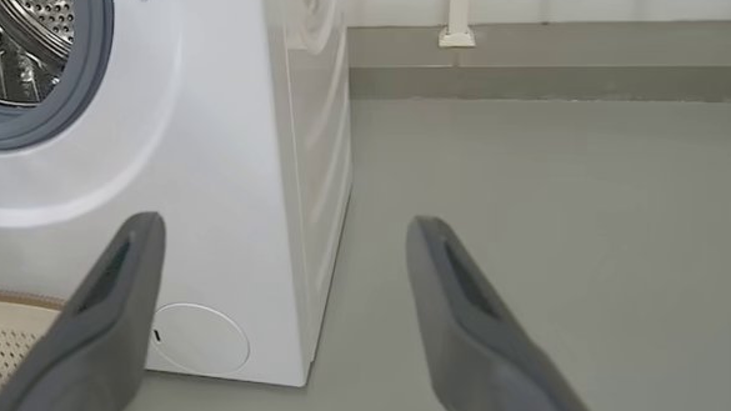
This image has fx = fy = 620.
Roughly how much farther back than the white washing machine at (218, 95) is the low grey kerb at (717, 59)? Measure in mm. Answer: 691 mm
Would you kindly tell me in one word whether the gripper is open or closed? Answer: Open
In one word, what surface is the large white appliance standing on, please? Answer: Floor
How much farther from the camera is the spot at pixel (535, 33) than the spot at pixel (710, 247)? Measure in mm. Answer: 420 mm
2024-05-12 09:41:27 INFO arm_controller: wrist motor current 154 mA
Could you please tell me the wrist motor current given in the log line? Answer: 154 mA
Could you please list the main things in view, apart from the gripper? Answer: Washing machine, cream basket, white post
